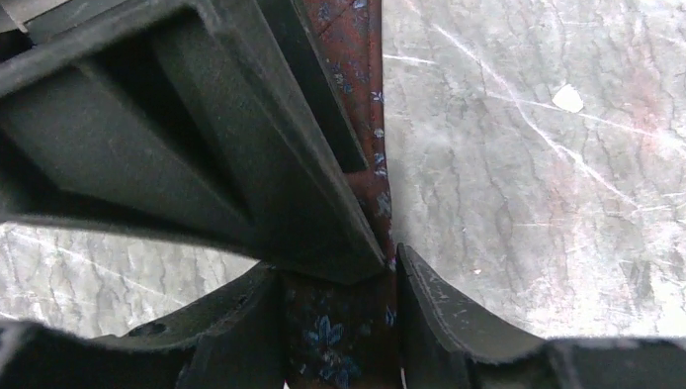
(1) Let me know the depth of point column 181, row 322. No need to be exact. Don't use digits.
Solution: eight centimetres
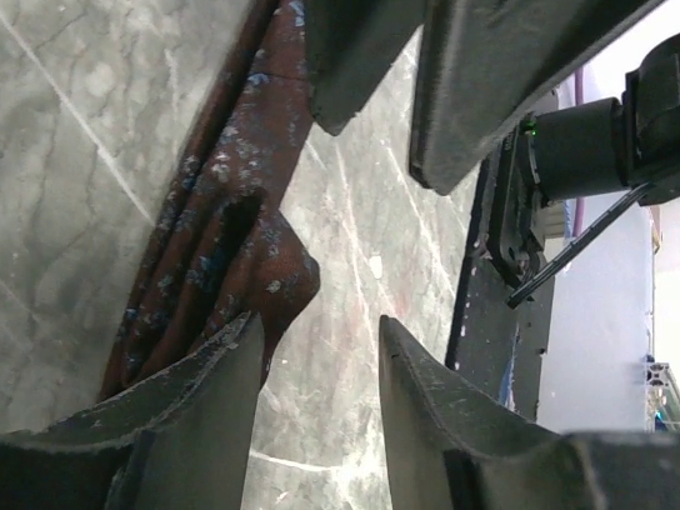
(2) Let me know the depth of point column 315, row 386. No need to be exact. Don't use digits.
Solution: twenty centimetres
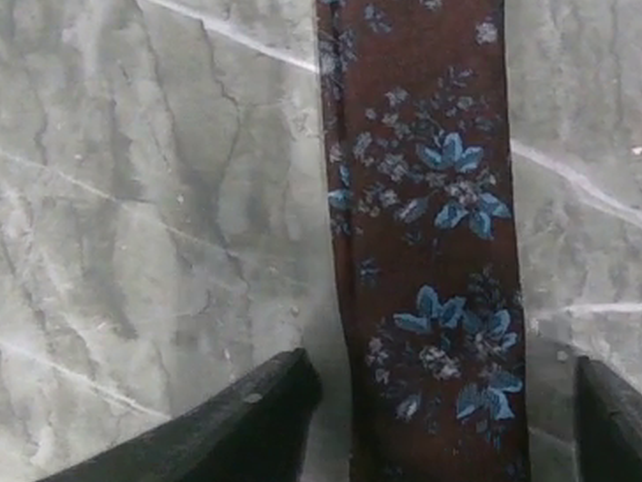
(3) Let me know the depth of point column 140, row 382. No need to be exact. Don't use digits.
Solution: sixteen centimetres
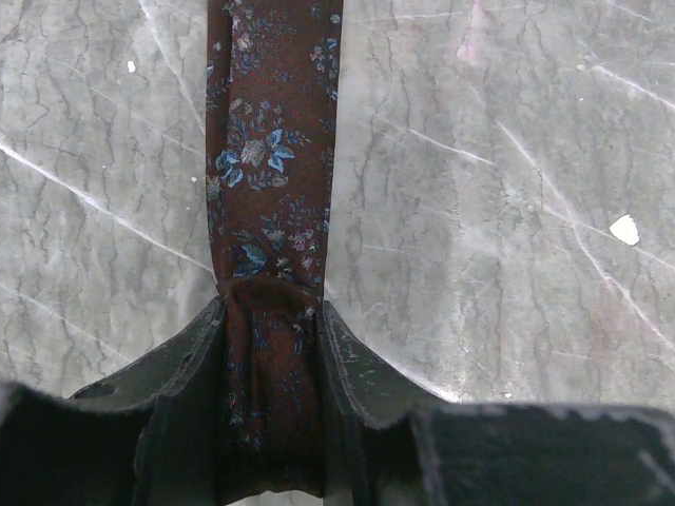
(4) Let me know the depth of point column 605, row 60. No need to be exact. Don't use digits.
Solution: seventeen centimetres
